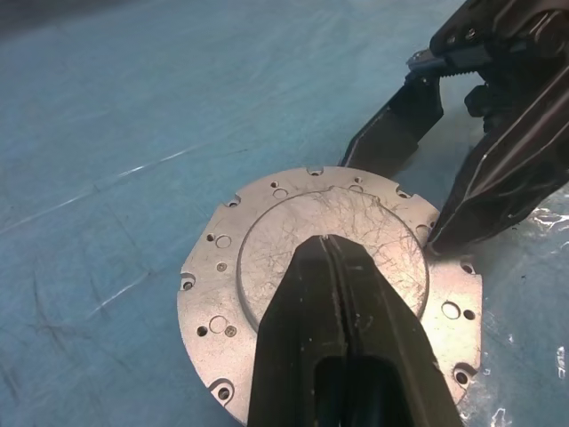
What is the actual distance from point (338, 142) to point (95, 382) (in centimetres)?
16.4

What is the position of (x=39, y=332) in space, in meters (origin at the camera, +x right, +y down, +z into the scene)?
(-0.101, 0.048, 0.140)

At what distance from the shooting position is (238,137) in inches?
8.34

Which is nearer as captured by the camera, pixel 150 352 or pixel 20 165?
pixel 150 352

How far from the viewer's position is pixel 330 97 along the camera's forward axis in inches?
9.19

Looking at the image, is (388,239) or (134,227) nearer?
(388,239)

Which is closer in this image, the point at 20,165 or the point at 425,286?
the point at 425,286

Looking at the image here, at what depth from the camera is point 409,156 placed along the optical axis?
0.17 m

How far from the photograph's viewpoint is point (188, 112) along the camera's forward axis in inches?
9.06

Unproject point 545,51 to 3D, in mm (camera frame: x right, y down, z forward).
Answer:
(83, -53, 111)

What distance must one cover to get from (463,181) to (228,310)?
85 mm

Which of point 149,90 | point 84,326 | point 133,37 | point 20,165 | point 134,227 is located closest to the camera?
point 84,326

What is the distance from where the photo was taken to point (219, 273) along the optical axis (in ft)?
0.38

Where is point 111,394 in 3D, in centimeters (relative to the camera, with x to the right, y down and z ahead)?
(-6.3, 6.5, 12.4)

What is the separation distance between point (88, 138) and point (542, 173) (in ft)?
0.77

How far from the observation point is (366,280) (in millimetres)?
72

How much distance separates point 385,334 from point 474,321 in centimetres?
5.7

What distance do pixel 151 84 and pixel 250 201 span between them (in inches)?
6.73

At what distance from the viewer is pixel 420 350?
0.06 m

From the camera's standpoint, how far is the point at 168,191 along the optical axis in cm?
18.7

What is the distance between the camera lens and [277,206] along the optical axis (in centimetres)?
12.9

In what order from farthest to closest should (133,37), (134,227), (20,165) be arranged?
1. (133,37)
2. (20,165)
3. (134,227)

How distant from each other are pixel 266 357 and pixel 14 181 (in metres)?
0.21
